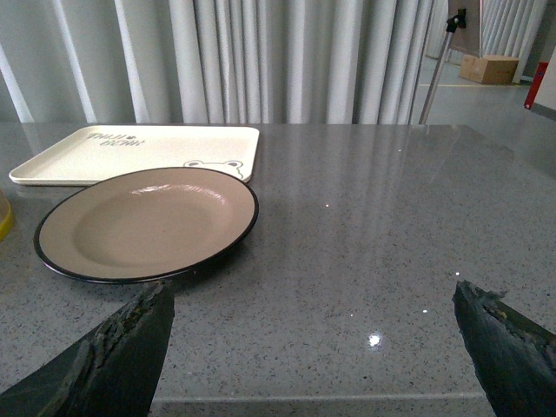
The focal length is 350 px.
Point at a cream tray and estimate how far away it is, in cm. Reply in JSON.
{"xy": [130, 153], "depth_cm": 64.0}
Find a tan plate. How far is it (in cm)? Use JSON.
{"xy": [147, 221], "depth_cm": 40.5}
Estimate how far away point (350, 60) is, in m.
0.738
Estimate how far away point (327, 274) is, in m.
0.354
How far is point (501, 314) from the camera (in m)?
0.081
